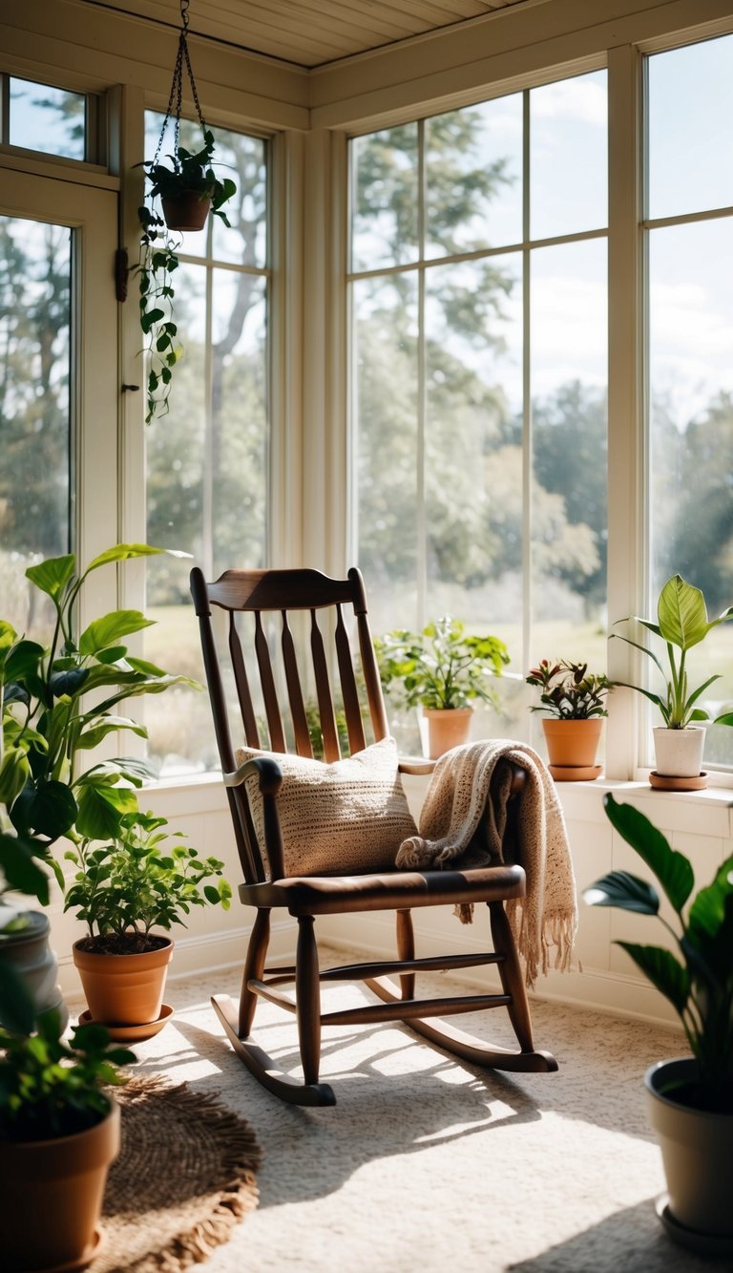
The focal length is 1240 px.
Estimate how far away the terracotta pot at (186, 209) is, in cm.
343.9
